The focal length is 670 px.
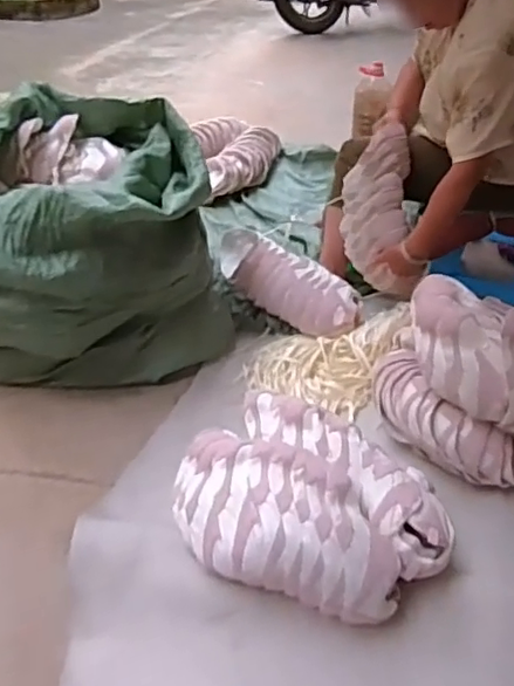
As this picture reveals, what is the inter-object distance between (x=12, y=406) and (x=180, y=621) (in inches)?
24.94

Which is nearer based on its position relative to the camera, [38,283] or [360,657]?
[360,657]

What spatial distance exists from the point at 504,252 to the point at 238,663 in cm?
143.8

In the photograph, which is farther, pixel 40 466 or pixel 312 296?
pixel 312 296

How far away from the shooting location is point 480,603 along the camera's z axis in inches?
41.65

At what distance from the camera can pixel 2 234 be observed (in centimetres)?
124.9

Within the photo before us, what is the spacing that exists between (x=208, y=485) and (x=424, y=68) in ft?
3.476

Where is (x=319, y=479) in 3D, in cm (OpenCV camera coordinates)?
(10.2, 19.2, 104.9)

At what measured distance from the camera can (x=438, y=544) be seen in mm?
1035

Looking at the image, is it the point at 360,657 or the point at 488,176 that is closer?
the point at 360,657

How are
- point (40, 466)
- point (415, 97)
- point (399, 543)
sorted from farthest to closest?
point (415, 97)
point (40, 466)
point (399, 543)

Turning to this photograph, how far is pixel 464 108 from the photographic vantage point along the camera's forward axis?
126.0 cm

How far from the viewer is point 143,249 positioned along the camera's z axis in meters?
1.360

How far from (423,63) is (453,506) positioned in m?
1.001

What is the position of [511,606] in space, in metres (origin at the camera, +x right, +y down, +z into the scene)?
(0.396, 0.392, 1.056)

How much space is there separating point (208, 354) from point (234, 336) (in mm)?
81

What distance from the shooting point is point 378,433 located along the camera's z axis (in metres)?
1.356

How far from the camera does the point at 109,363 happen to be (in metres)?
1.518

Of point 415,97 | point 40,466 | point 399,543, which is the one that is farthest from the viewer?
point 415,97

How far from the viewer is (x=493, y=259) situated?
77.99 inches

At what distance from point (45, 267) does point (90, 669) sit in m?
0.635

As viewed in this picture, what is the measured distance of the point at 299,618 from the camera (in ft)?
3.551

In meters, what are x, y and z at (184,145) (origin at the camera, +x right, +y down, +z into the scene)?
(-0.150, -0.443, 1.470)
